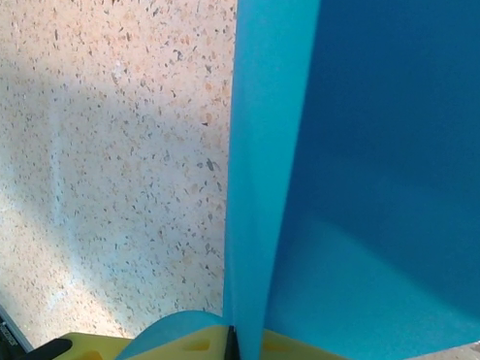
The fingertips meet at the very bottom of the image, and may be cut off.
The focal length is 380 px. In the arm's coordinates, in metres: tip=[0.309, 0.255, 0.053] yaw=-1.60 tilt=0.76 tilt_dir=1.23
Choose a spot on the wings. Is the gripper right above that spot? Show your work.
Wings: at (383, 160)
Spot straight below the gripper: (309, 292)
Offset right in the picture ≈ 0.019 m
Offset up in the picture ≈ 0.043 m
Picture right, in the arm's axes = (cos(yaw), sin(yaw)) = (cos(-1.60), sin(-1.60)) = (-0.029, -1.000)
Picture up, in the arm's axes = (-sin(yaw), cos(yaw)) = (1.000, -0.029)
Move = offset right * picture right + offset up * picture up = 0.019 * (-0.029, -1.000) + 0.043 * (1.000, -0.029) = (0.042, -0.020) m
Goal = tip + move = (0.309, 0.255) + (0.042, -0.020) = (0.351, 0.235) m
Length of the move = sqrt(0.042^2 + (-0.020)^2) = 0.047 m
Lined up (within 0.02 m)? 0.047 >= 0.02, so no
